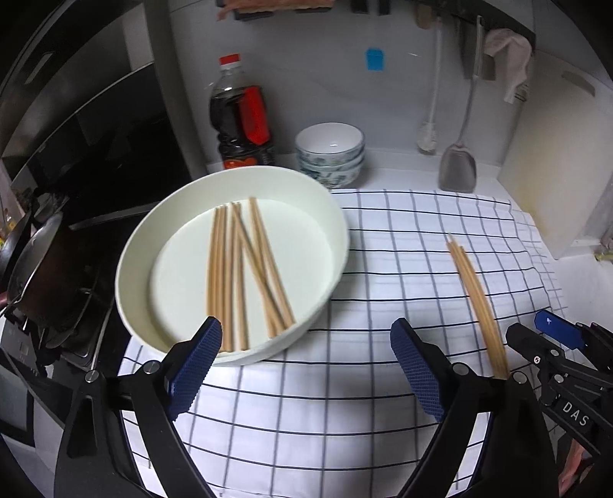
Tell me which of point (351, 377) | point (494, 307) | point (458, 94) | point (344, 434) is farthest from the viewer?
point (458, 94)

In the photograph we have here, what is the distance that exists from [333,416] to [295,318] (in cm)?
11.3

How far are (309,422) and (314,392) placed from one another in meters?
0.033

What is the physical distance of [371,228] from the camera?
347 millimetres

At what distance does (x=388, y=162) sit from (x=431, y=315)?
1.109 ft

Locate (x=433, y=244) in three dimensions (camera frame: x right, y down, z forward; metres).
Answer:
(0.194, -0.019, 0.323)

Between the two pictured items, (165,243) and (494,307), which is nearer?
(494,307)

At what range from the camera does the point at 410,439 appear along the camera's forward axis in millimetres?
165

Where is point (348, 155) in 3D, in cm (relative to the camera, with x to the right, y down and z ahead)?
(6.5, -15.6, 33.6)

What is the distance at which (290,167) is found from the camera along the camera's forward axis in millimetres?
454

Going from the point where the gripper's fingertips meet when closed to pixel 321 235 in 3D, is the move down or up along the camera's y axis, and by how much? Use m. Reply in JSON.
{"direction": "up", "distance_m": 0.063}

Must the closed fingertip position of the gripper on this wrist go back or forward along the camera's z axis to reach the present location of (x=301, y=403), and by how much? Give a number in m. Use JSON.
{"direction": "forward", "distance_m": 0.073}

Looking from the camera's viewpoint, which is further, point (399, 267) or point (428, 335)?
point (399, 267)

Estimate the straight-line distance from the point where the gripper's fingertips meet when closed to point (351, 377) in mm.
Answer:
135

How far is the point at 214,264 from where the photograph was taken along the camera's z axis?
288mm

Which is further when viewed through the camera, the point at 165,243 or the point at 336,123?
the point at 336,123

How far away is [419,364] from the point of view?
0.257 ft

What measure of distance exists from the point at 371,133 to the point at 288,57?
221 mm

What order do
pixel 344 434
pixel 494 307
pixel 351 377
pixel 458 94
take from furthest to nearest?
pixel 458 94 → pixel 494 307 → pixel 351 377 → pixel 344 434

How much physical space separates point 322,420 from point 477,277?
284mm

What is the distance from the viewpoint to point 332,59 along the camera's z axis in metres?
0.301

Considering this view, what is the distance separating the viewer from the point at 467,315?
24.6 centimetres

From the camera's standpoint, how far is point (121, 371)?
0.199 m

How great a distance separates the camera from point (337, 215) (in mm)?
263

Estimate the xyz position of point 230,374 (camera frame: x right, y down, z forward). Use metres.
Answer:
(-0.084, 0.129, 0.225)

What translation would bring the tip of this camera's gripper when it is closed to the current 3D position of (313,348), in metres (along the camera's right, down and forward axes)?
(0.007, 0.065, 0.112)

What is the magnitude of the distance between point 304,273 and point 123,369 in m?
0.268
